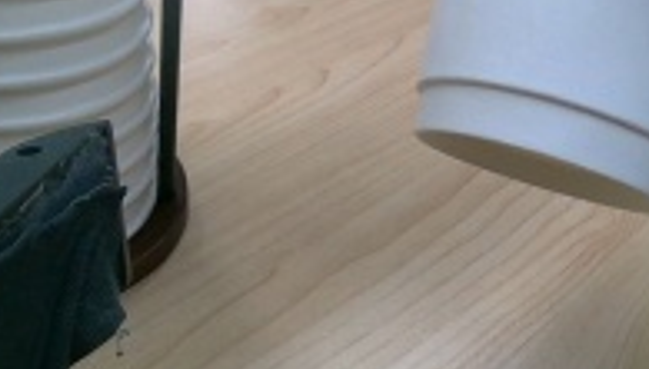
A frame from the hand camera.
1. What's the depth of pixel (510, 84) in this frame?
Measured from the camera, pixel (510, 84) is 0.130 m away.
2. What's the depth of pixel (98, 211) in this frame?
Measured from the camera, pixel (98, 211) is 0.089 m away.
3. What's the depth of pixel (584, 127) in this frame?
Measured from the camera, pixel (584, 127) is 0.127 m away.
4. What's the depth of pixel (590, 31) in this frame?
Measured from the camera, pixel (590, 31) is 0.124 m away.
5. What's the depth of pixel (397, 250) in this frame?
Measured from the camera, pixel (397, 250) is 0.284 m away.
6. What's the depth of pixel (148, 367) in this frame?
Measured from the camera, pixel (148, 367) is 0.236 m away.
